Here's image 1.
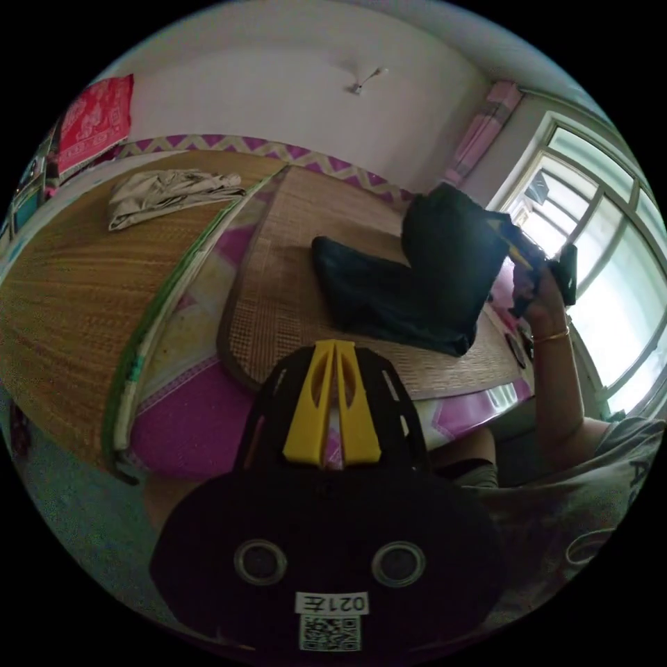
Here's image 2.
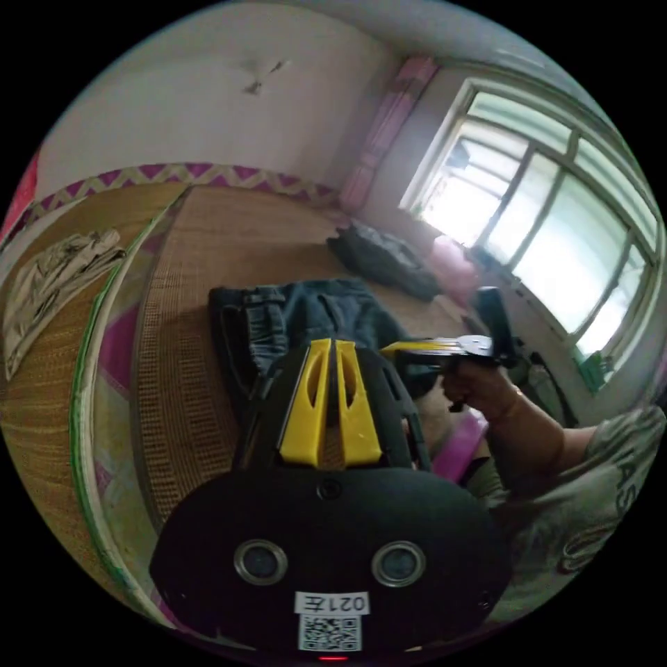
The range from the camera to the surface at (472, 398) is 239 millimetres.
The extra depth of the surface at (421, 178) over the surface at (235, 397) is 1103 millimetres.
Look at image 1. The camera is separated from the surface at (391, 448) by 63 millimetres.
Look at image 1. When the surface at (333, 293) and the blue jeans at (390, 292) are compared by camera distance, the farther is the blue jeans at (390, 292).
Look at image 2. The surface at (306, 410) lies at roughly 77 millimetres from the camera.
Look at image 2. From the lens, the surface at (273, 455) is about 60 millimetres away.
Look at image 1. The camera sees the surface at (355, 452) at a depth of 63 millimetres.
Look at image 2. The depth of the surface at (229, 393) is 248 millimetres.
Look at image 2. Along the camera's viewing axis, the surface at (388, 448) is 63 millimetres out.
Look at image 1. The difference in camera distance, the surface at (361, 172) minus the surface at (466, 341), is 1086 millimetres.
